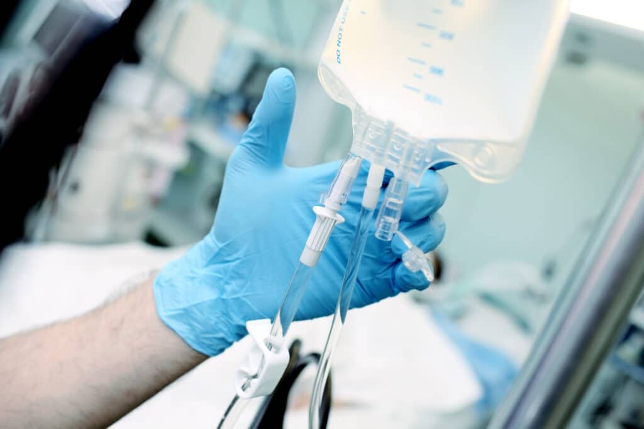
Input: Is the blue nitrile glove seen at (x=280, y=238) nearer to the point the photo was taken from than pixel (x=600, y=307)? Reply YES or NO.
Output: NO
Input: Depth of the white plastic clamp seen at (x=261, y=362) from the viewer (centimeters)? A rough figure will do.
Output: Estimated at 31 cm.
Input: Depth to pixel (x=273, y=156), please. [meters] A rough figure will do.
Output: It's roughly 0.37 m from the lens.
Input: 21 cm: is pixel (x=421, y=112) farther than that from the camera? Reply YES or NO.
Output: YES
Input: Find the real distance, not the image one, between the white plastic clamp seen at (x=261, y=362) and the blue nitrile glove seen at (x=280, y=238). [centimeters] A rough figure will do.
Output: Close to 8 cm.
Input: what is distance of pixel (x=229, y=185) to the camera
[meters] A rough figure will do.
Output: 0.37 m or so.
